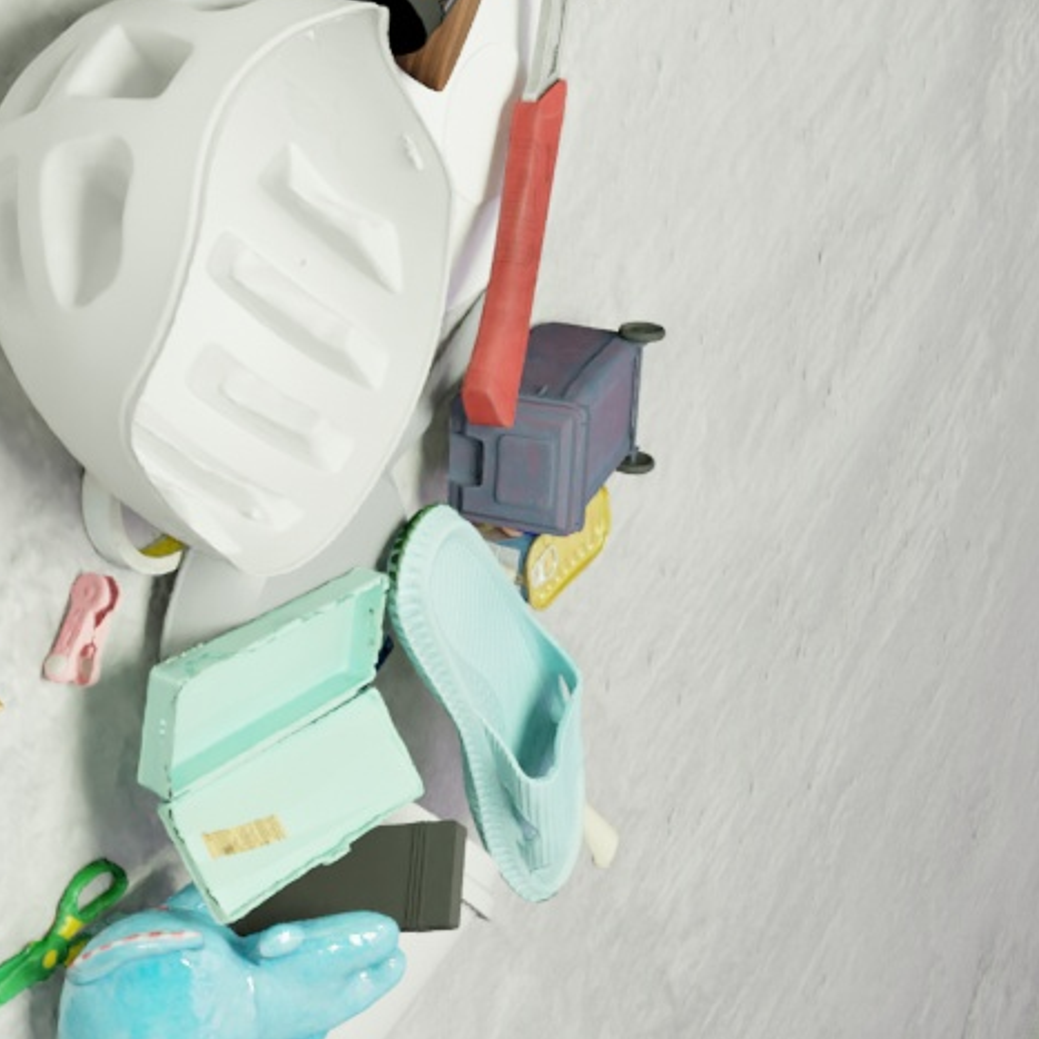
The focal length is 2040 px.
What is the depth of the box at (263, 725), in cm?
104.3
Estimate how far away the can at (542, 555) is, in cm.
130.0
